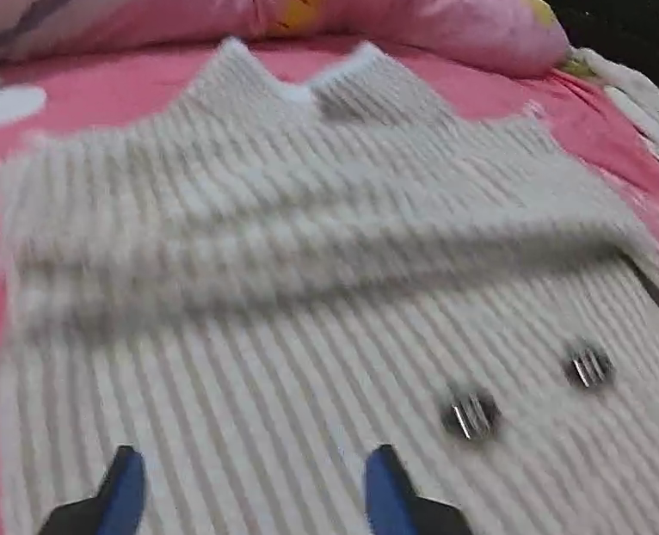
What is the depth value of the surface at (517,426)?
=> 213 millimeters
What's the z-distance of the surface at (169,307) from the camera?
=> 228 millimeters
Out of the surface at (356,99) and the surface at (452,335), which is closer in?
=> The surface at (452,335)
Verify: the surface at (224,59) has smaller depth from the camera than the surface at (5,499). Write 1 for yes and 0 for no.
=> 0
